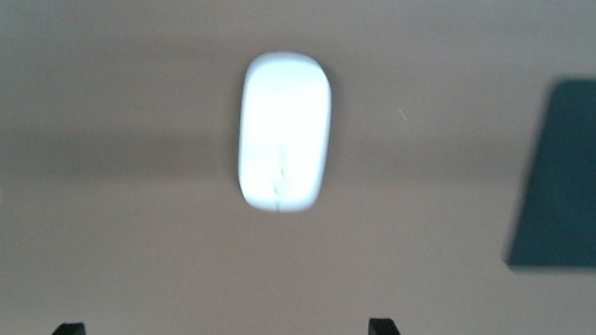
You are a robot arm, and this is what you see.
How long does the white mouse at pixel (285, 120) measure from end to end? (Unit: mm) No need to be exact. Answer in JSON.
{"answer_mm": 118}
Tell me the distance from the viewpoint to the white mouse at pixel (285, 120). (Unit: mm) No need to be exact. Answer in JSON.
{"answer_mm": 330}
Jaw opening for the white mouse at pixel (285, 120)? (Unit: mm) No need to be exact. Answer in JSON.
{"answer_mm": 61}
